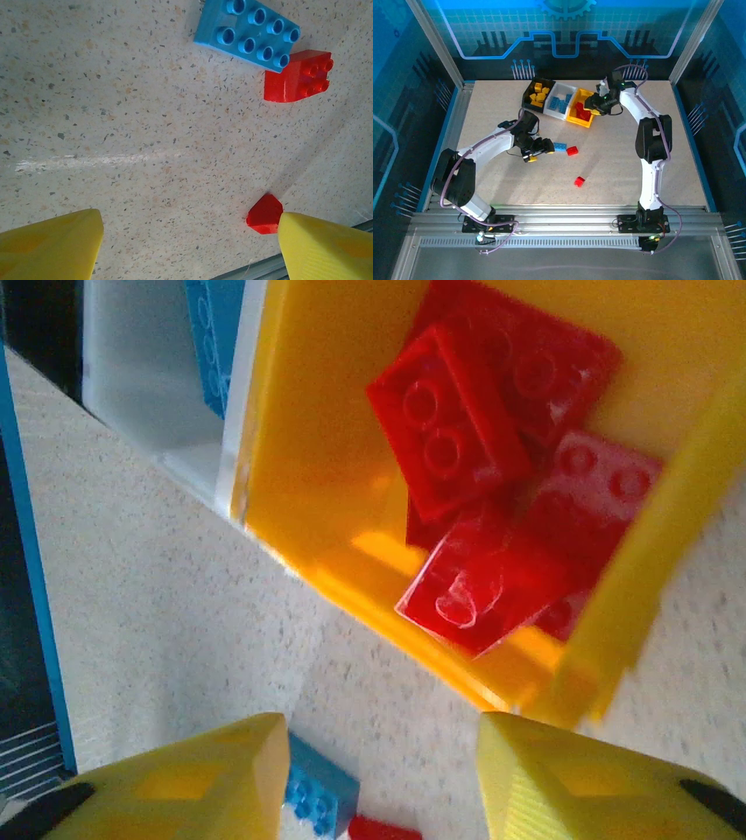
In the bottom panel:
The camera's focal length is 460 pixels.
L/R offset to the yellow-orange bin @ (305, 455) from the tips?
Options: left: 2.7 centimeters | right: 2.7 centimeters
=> left: 2.7 centimeters
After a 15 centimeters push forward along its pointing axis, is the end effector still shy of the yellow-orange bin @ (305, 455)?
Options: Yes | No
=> No
